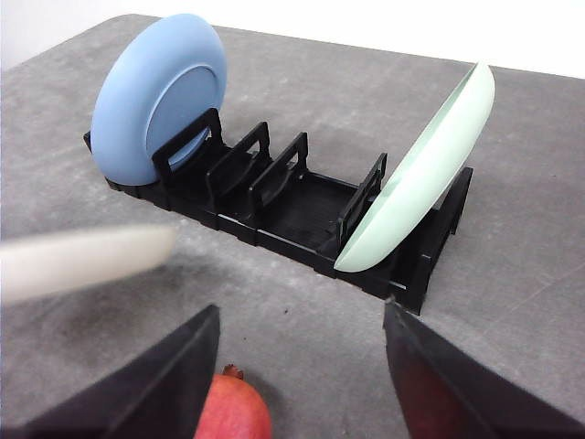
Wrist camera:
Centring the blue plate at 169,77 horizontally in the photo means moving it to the right.
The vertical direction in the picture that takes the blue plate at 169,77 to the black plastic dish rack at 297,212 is down.
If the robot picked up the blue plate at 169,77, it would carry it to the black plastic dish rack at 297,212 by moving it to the right in the frame.
